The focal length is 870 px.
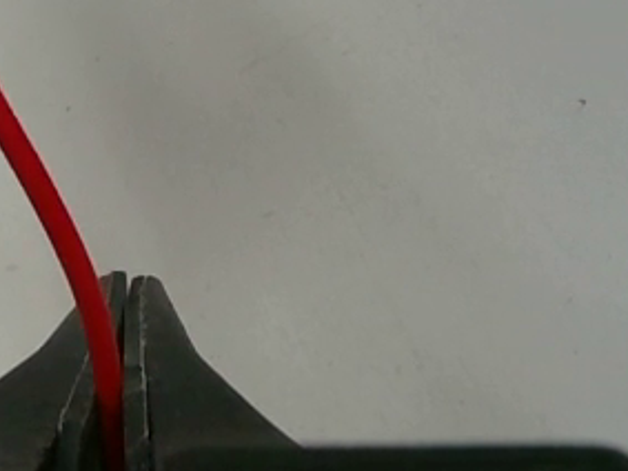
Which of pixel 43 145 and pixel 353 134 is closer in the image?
pixel 353 134

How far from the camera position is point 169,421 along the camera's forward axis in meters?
0.084

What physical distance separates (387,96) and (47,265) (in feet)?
0.725

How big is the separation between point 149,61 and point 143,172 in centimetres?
9.8

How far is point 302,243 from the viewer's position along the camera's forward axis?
0.468 metres

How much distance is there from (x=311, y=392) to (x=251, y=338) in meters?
0.043

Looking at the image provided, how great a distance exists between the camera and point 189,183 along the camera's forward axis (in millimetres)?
504

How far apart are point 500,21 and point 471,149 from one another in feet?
0.336

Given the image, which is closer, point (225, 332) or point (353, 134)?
point (225, 332)

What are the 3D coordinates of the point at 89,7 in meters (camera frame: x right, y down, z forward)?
(-0.164, -0.168, 0.618)

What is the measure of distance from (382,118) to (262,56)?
9.7 centimetres

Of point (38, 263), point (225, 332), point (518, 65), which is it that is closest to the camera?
point (225, 332)

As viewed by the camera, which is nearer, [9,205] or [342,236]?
[342,236]

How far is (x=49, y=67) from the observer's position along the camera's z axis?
23.06 inches

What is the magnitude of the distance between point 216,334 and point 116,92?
0.202 metres

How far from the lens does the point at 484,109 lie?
19.87 inches

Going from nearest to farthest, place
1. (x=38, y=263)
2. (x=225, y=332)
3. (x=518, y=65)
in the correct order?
(x=225, y=332) < (x=38, y=263) < (x=518, y=65)

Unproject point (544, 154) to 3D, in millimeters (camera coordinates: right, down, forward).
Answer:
(119, -43, 480)

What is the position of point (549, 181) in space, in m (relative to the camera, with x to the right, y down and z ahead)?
(0.118, -0.028, 0.470)

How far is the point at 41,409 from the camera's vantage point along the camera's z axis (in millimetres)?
85

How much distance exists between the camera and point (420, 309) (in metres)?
0.436

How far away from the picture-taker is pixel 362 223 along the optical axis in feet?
1.542

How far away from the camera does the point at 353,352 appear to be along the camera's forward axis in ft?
1.399
